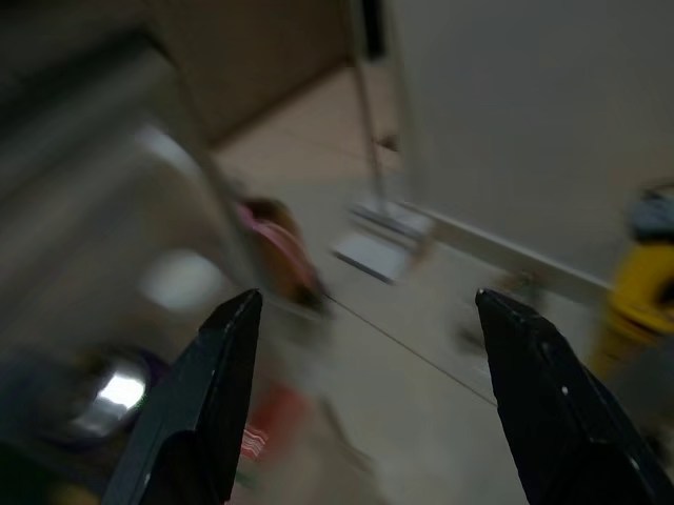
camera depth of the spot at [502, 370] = 3.7 inches
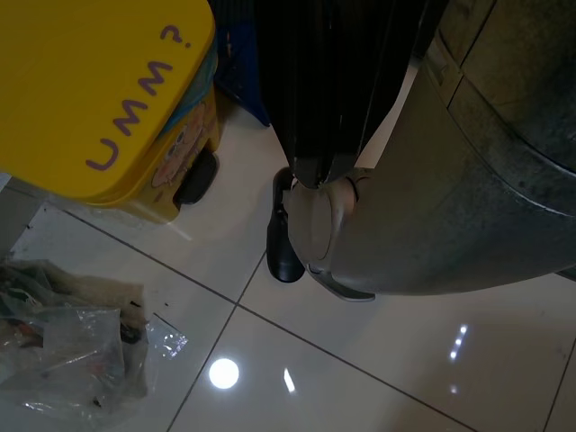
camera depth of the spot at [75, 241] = 24.1 inches
